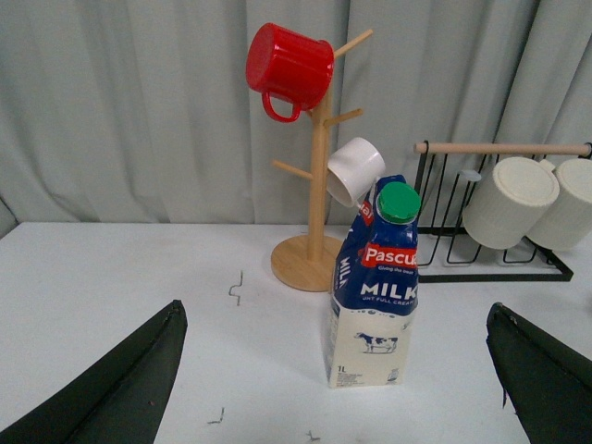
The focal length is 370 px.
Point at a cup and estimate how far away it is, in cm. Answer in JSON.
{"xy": [289, 64], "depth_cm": 35.2}
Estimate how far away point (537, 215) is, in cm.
42.2
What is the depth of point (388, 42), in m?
0.45
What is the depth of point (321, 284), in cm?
48.9
